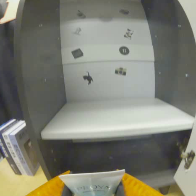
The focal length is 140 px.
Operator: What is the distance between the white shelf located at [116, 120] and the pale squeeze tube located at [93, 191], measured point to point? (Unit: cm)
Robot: 20.3 centimetres.
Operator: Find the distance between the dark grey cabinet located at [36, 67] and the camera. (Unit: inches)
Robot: 10.5 inches.
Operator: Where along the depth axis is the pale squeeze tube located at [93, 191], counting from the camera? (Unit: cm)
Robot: 9.1 centimetres.
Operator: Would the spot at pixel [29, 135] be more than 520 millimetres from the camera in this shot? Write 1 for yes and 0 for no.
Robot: 0
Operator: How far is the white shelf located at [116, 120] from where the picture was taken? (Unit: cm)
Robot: 28.6 centimetres.
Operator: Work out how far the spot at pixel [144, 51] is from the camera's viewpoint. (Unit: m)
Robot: 0.495 metres.
